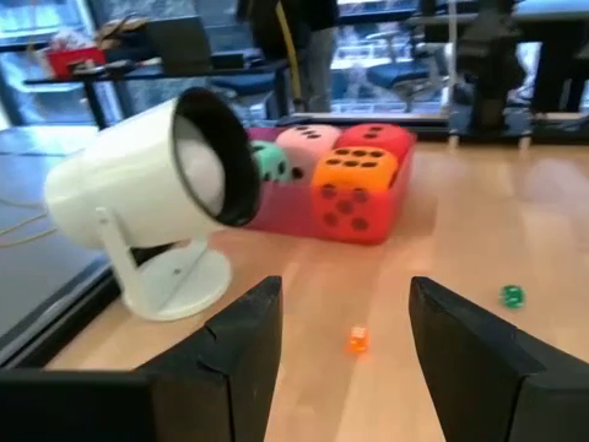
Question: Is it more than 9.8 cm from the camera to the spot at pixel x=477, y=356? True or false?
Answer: false

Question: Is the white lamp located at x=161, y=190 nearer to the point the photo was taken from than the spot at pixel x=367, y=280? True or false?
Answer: true

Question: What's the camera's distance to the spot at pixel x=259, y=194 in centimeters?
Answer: 35.9 cm

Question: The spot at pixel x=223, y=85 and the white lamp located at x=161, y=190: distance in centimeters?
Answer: 305.0 cm

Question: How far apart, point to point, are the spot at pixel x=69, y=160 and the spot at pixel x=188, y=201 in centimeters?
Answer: 13.0 cm

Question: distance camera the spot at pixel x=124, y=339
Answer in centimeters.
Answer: 34.8 cm

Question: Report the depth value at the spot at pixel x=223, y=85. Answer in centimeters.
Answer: 311.6 cm

